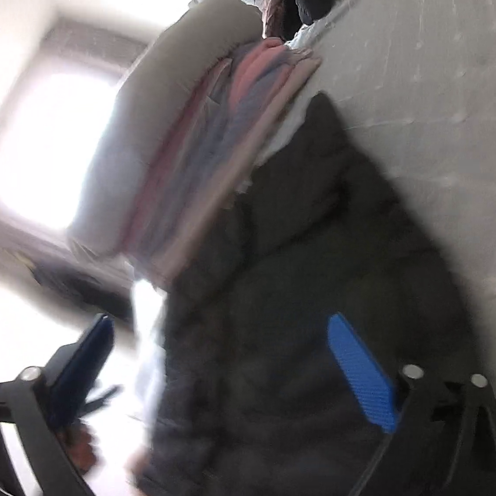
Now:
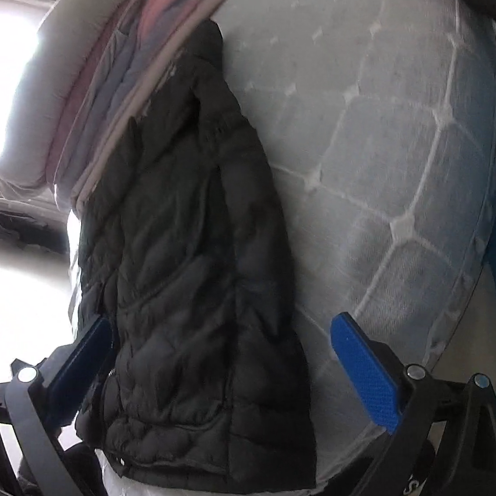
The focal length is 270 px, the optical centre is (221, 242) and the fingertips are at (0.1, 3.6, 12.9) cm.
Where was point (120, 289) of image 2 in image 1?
[241, 392]
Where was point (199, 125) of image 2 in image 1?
[350, 215]
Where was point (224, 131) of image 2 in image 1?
[393, 226]
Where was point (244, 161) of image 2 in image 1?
[424, 263]
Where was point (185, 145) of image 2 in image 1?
[330, 235]
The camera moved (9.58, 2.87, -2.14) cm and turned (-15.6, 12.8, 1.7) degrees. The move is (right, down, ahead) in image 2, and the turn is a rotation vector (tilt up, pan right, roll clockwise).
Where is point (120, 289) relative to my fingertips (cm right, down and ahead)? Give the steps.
Match in image 1: (241, 392)
Lens distortion: too large to triangulate
Depth ≈ 31.4 cm
Right of the camera ≈ -12.5 cm
Down from the camera ≈ 5.9 cm
Offset = (right, down, depth) - fingertips = (-12.5, 5.9, 31.4) - (0.1, 3.6, 12.9) = (-12.6, 2.3, 18.5) cm
Between the fingers? no
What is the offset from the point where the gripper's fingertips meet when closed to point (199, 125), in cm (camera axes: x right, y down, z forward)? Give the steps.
Match in image 1: (350, 215)
Lens distortion: too large to triangulate
Depth ≈ 28.1 cm
Right of the camera ≈ -2.4 cm
Down from the camera ≈ -13.1 cm
Offset = (right, down, depth) - fingertips = (-2.4, -13.1, 28.1) - (0.1, 3.6, 12.9) = (-2.5, -16.7, 15.2) cm
Between the fingers? no
